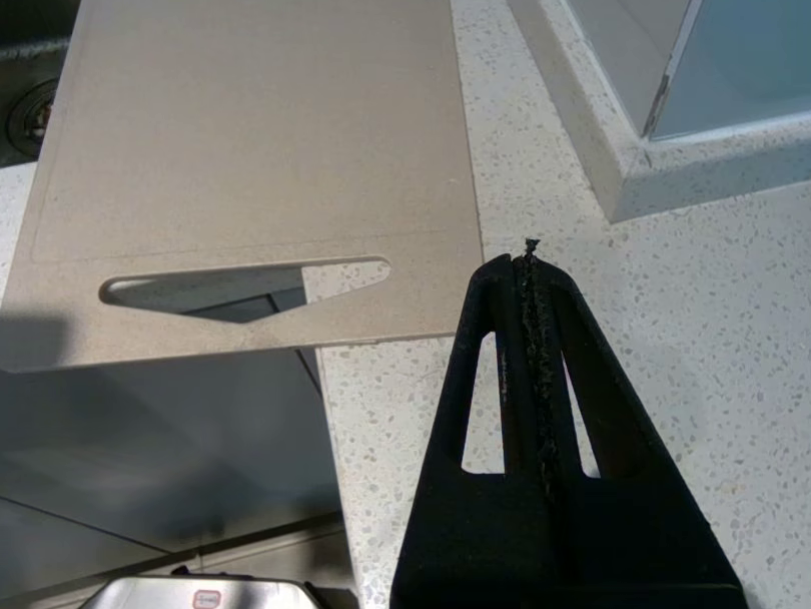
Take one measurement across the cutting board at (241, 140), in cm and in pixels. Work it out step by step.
Physical size ≈ 24.8 cm
Edges: (41, 157), (464, 122)
Apparent size = √((464 − 41)² + (157 − 122)²) = 424 px
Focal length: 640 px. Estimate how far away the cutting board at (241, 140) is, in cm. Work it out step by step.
Depth = focal length × physical size ÷ apparent size = 640 × 24.8 ÷ 424 = 37.4 cm
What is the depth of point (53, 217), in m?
0.351
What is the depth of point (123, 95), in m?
0.392
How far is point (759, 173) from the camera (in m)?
0.351
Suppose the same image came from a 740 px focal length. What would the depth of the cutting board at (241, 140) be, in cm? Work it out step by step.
Depth = focal length × physical size ÷ apparent size = 740 × 24.8 ÷ 424 = 43.3 cm
